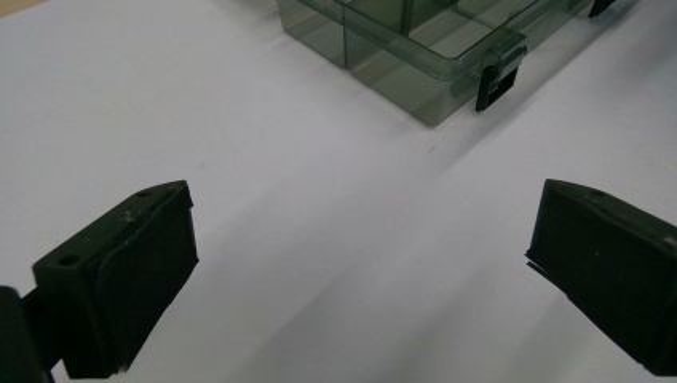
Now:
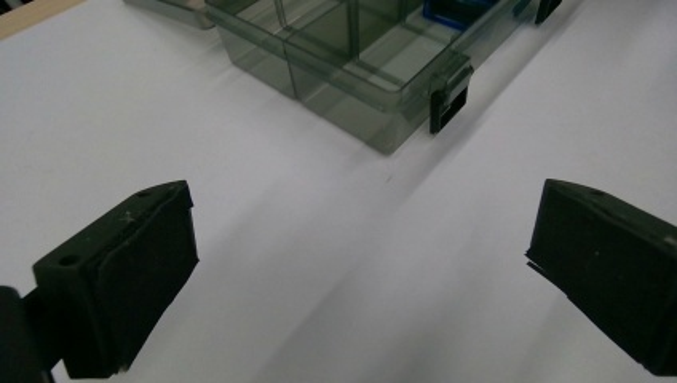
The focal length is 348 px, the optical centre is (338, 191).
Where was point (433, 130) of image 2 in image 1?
[479, 107]
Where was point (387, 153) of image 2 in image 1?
[431, 126]
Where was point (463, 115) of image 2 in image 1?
[509, 98]
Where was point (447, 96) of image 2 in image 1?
[499, 73]
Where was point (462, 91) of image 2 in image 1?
[511, 72]
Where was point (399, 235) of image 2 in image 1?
[438, 202]
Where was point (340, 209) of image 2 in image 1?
[382, 173]
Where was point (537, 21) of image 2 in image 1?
[591, 14]
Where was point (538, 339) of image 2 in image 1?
[570, 310]
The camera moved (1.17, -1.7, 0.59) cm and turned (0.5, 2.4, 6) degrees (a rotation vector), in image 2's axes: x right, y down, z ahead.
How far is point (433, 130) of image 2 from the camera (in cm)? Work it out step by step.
Match in image 1: (479, 107)
Lens distortion: small
Corrected for the turn = (479, 107) rotated by (-0.5, -2.4, -6) degrees = (453, 98)
Disparity in y = 98 - 130 = -32 px
Pixels from centre = 98 - 191 = -93 px
Depth = (focal length × move down - pixels from centre × move ahead) / disparity = (348 × (-1.7) - (-93) × 0.59) / (-32) = (-591.6 - (-54.87)) / (-32) = -536.73 / (-32) = 16.8 cm
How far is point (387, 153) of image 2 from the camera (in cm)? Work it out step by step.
Match in image 1: (431, 126)
Lens distortion: small
Corrected for the turn = (431, 126) rotated by (-0.5, -2.4, -6) degrees = (408, 121)
Disparity in y = 121 - 153 = -32 px
Pixels from centre = 121 - 191 = -70 px
Depth = (focal length × move down - pixels from centre × move ahead) / disparity = (348 × (-1.7) - (-70) × 0.59) / (-32) = (-591.6 - (-41.3)) / (-32) = -550.3 / (-32) = 17.2 cm
